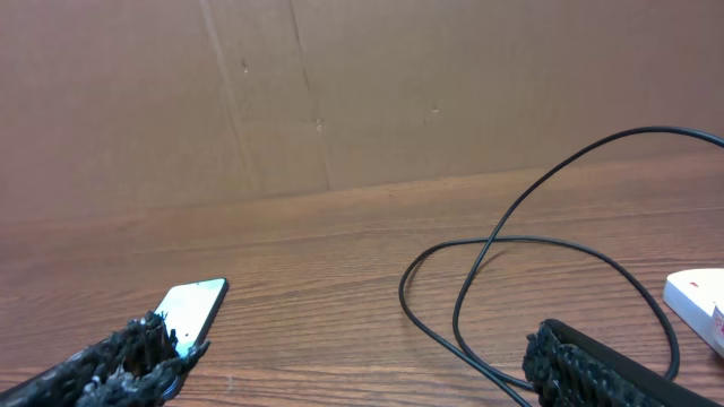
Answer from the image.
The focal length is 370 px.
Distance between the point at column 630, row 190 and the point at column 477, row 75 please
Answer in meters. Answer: 0.258
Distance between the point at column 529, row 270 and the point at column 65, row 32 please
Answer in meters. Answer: 0.788
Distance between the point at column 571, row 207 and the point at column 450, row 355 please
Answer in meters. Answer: 0.280
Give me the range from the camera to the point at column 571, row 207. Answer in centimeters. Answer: 46.3
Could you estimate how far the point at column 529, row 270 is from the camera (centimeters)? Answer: 37.4
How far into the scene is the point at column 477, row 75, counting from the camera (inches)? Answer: 21.5
